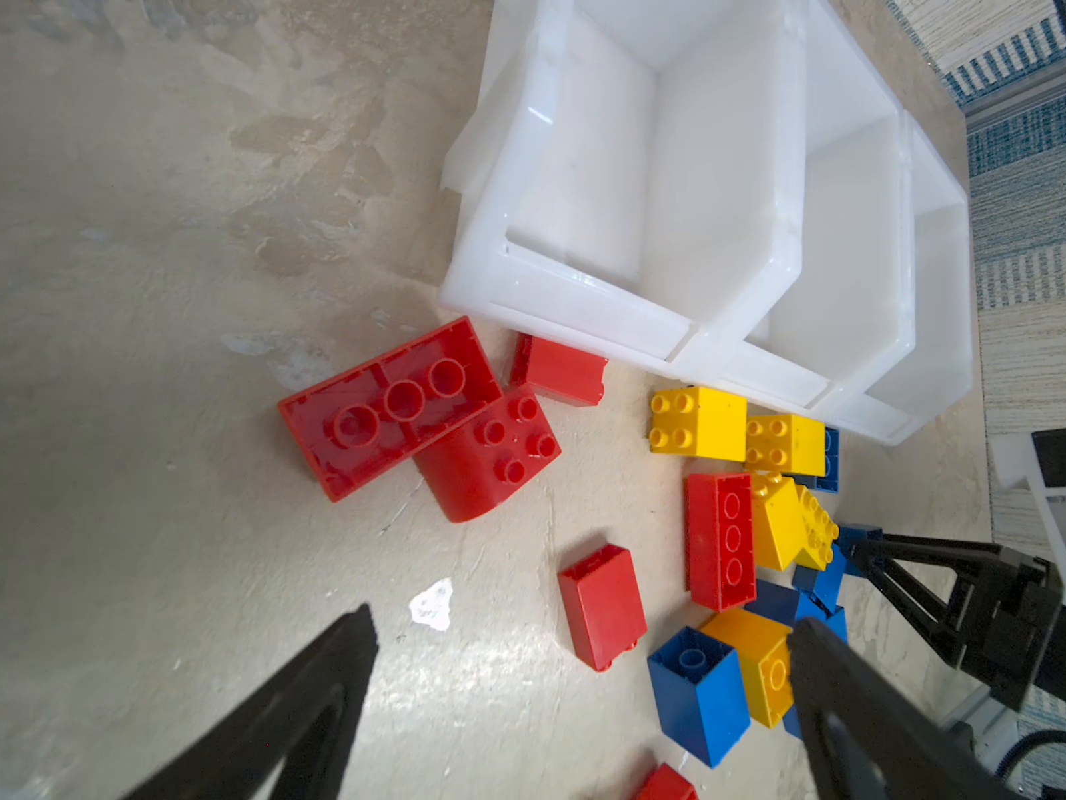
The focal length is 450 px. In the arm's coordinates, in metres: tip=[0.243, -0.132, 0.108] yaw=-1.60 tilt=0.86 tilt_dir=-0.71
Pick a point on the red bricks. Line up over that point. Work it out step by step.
Red bricks: pixel (388, 409)
Where the gripper would land: (443, 566)
Gap right in the image ≈ -0.028 m
Gap up in the image ≈ 0.051 m
Image right, in the arm's axes = (cos(yaw), sin(yaw)) = (cos(-1.60), sin(-1.60)) = (-0.029, -1.000)
Image up, in the arm's axes = (-sin(yaw), cos(yaw)) = (1.000, -0.029)
Move = gap right × image right + gap up × image up = -0.028 × (-0.029, -1.000) + 0.051 × (1.000, -0.029) = (0.052, 0.027) m
New position = tip + move = (0.243, -0.132) + (0.052, 0.027) = (0.295, -0.105) m
Length of the move = √(0.052² + 0.027²) = 0.059 m
Lined up already (within 0.02 m)? 0.059 ≥ 0.02, so no
